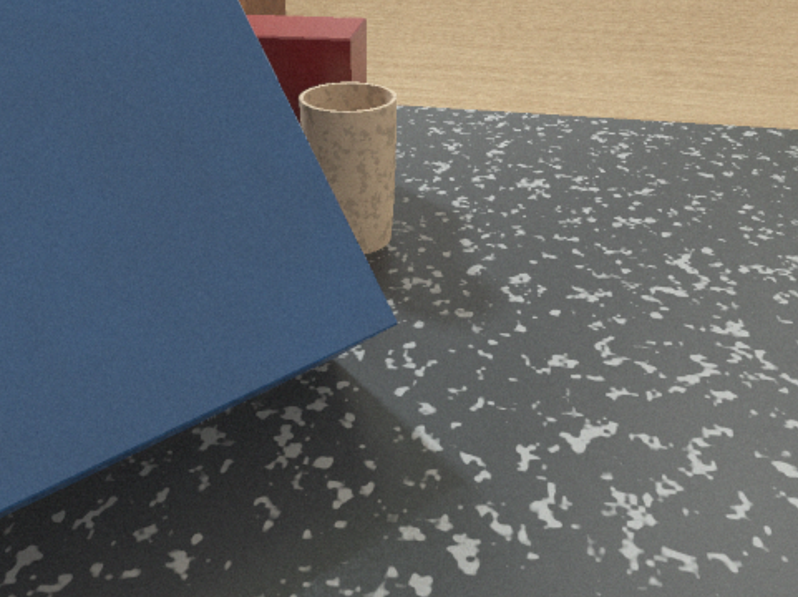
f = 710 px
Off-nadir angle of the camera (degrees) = 57
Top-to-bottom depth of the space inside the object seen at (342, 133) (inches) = 2
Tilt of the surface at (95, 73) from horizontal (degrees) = 45
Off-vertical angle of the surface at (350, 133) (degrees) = 0
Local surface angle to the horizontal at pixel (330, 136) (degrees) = 90
